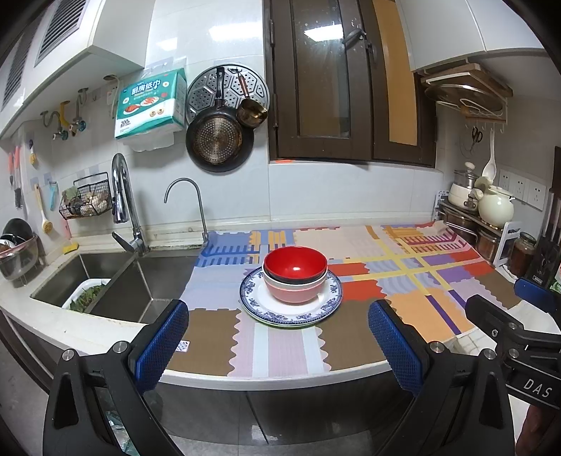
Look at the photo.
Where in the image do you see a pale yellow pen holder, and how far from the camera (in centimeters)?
No pale yellow pen holder in view.
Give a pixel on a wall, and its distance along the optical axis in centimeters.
(236, 196), 74.3 cm
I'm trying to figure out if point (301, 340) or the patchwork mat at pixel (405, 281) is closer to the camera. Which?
point (301, 340)
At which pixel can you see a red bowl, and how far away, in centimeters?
(294, 265), 45.2 cm
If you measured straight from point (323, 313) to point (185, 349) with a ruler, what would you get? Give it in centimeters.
26.1
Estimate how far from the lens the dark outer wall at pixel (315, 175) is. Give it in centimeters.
Not visible.
